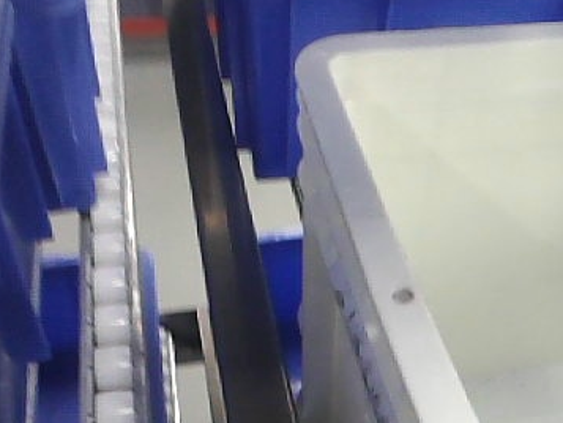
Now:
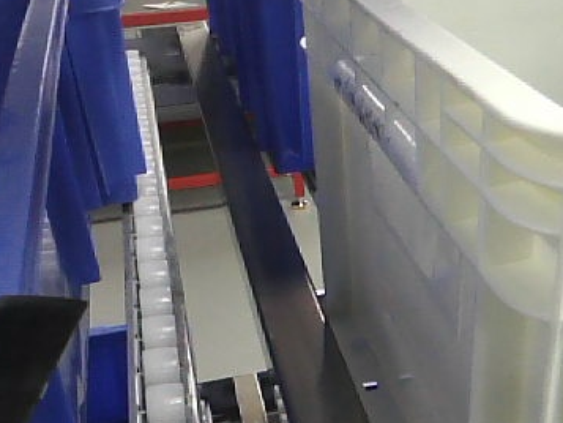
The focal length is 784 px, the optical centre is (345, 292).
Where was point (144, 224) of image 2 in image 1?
[101, 247]
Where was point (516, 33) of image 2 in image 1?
[548, 155]
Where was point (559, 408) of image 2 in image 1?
out of view
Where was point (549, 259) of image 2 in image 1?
out of view
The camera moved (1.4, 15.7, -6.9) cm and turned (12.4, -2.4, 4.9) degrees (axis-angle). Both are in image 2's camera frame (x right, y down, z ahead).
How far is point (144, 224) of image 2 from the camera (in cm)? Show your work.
Same point in image 1: (101, 247)
Lens distortion: small
Corrected for the turn = (101, 247) rotated by (-12.4, 2.4, -4.9) degrees = (138, 437)
Disparity in y = 437 - 224 = 213 px
Pixels from centre = 437 - 292 = 145 px
Depth = (focal length * move down - pixels from centre * move ahead) / disparity = (784 * 15.7 - 145 * (-6.9)) / 213 = (12308.8 - (-1000.5)) / 213 = 13309.3 / 213 = 62.5 cm
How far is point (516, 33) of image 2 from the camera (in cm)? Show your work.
Same point in image 1: (548, 155)
Lens distortion: small
Corrected for the turn = (548, 155) rotated by (-12.4, 2.4, -4.9) degrees = (575, 307)
Disparity in y = 307 - 33 = 274 px
Pixels from centre = 307 - 292 = 15 px
Depth = (focal length * move down - pixels from centre * move ahead) / disparity = (784 * 15.7 - 15 * (-6.9)) / 274 = (12308.8 - (-103.5)) / 274 = 12412.3 / 274 = 45.3 cm
